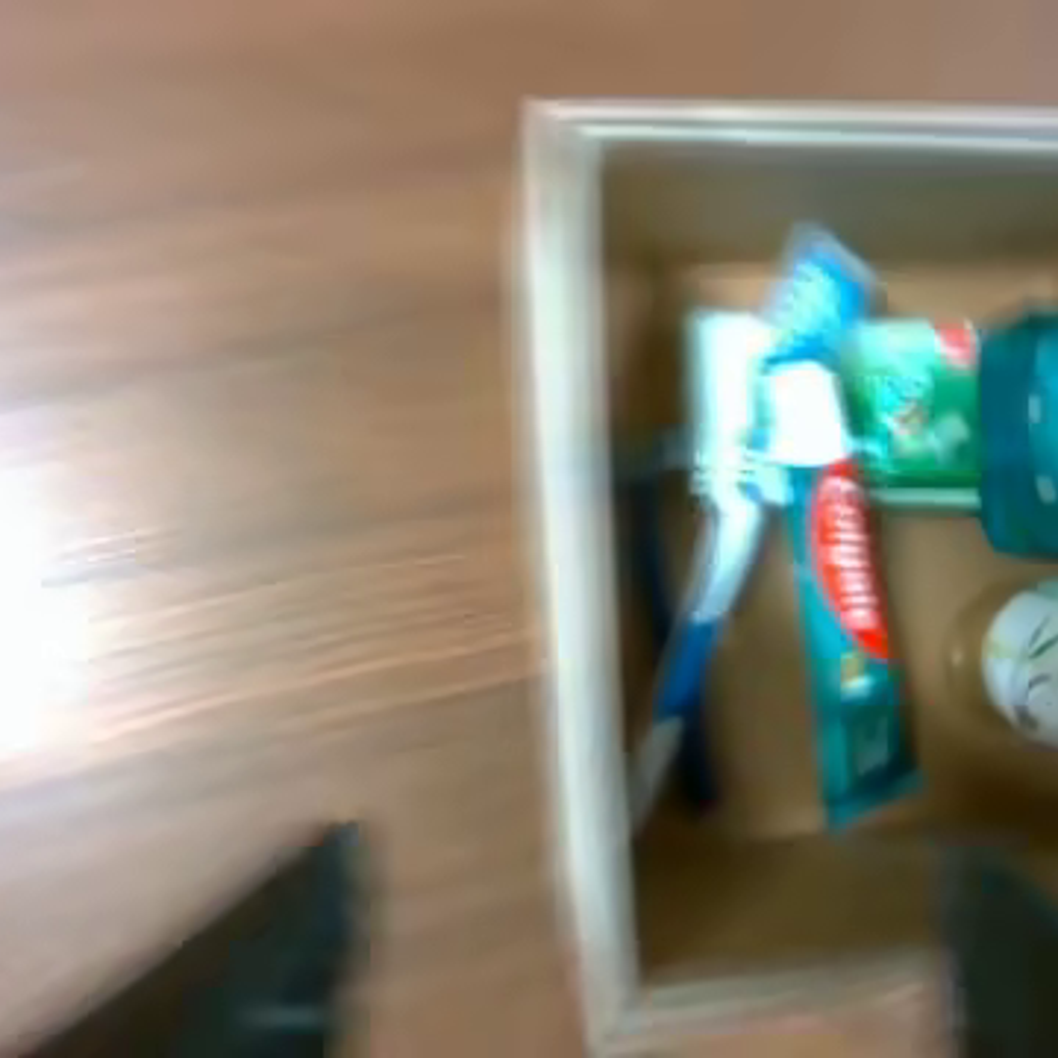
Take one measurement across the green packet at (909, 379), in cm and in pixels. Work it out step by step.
True size ≈ 5.3 cm
Endpoints: (909, 318), (909, 489)
Size in the image = 489 − 318 = 171 px
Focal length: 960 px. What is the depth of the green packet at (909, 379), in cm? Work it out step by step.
Depth = focal length × true size ÷ size in the image = 960 × 5.3 ÷ 171 = 29.8 cm
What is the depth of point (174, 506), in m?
0.28
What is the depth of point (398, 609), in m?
0.29
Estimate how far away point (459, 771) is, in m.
0.29
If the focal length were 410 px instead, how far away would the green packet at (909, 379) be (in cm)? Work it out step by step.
Depth = focal length × true size ÷ size in the image = 410 × 5.3 ÷ 171 = 12.7 cm
